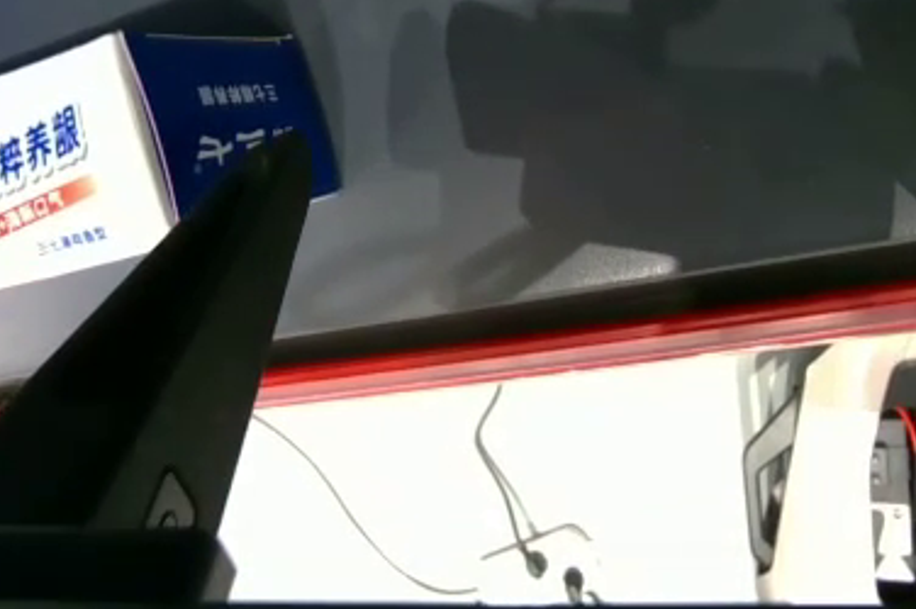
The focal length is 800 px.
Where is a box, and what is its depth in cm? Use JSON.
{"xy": [20, 181], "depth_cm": 14.9}
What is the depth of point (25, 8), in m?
0.21
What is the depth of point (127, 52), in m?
0.14
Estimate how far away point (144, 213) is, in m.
0.14
